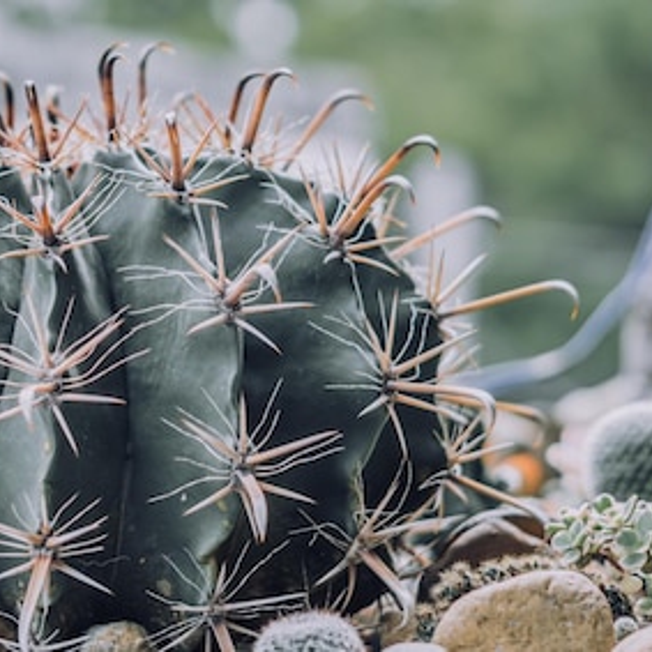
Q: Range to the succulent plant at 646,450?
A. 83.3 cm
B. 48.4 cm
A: A
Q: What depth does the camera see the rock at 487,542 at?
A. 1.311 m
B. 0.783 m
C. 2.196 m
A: B
